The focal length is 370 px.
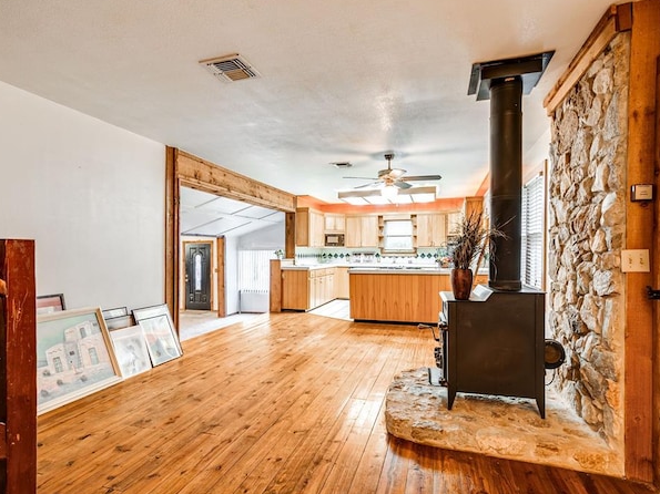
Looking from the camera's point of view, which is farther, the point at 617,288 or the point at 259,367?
the point at 259,367

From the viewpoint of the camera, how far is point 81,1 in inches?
71.5

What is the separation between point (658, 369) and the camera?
187cm

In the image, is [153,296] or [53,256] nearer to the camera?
[53,256]

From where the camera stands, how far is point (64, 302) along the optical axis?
3.16 m

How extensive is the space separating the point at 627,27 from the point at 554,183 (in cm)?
125

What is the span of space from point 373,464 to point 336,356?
2156mm

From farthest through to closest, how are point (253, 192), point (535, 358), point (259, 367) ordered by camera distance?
point (253, 192) → point (259, 367) → point (535, 358)

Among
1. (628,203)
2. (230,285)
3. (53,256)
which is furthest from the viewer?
(230,285)

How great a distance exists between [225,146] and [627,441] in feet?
13.9

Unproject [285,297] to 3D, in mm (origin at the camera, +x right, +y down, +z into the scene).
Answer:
(-884, 999, 7304)

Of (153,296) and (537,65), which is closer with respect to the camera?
(537,65)

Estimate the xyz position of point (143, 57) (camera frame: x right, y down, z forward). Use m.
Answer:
(-1.19, -1.21, 2.34)

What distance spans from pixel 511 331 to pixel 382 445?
43.1 inches

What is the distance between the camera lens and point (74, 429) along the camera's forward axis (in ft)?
8.15

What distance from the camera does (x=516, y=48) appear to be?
91.2 inches

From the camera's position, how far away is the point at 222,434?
2432 millimetres

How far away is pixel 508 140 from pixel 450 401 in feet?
5.94

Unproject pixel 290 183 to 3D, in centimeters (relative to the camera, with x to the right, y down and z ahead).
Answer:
(-72, -114, 659)

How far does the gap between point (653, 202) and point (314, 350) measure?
3505 mm

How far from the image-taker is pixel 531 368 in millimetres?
2381

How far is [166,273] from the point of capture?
14.1 feet

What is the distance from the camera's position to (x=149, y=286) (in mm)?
4057
